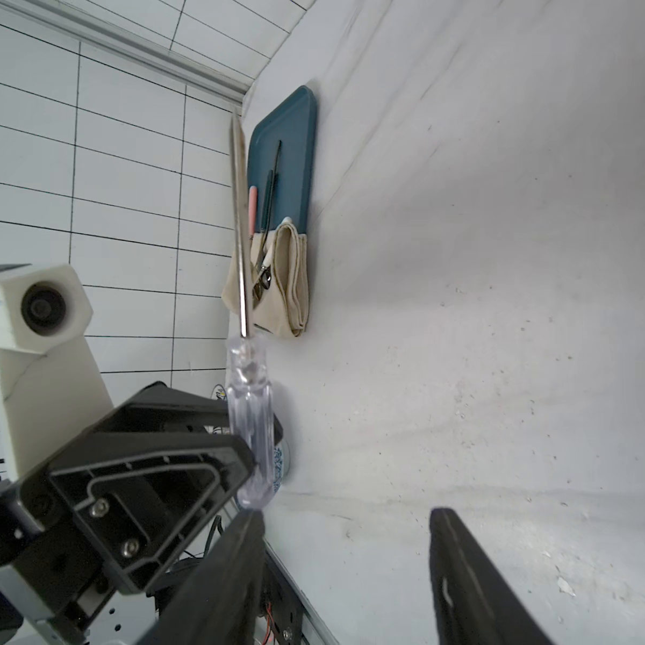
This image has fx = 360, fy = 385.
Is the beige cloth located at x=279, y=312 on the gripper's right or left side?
Left.
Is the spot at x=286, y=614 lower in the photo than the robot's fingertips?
Yes.
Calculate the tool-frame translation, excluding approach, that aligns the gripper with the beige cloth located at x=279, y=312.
10 cm left and 12 cm down.
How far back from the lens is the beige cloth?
Approximately 49 cm.
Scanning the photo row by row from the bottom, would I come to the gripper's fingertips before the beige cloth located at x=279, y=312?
Yes.
